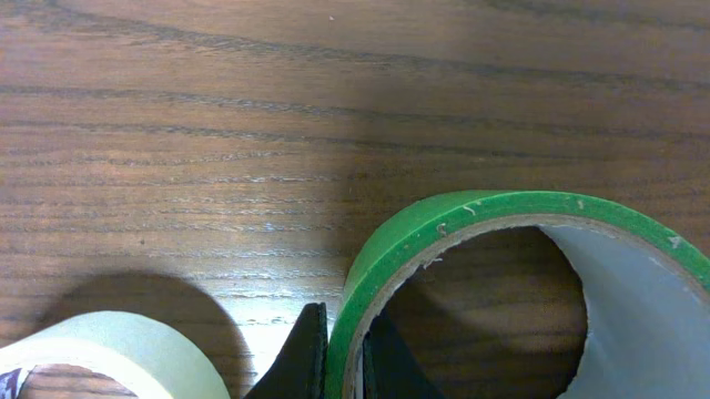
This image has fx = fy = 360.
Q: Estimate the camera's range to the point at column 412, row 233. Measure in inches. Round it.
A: 3 inches
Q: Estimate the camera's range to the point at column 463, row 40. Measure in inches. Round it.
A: 5 inches
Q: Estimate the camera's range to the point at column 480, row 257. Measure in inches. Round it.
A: 5 inches
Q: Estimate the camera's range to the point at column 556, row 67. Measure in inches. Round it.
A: 5 inches
